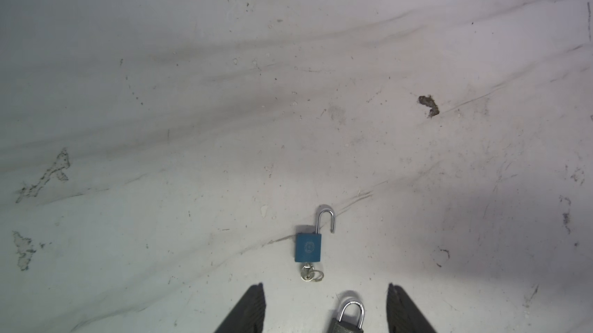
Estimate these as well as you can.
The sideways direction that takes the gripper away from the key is right.
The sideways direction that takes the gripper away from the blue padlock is right.
